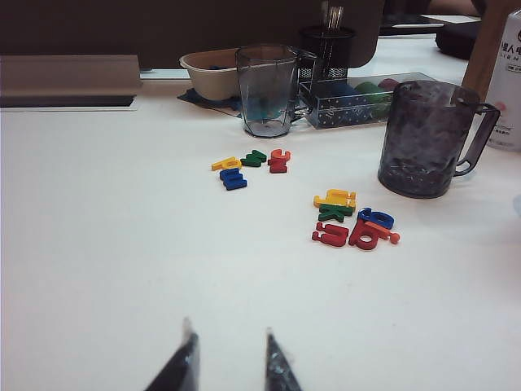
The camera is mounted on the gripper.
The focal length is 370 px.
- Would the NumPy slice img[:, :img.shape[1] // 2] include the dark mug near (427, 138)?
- no
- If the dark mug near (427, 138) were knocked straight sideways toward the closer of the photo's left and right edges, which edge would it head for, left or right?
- right
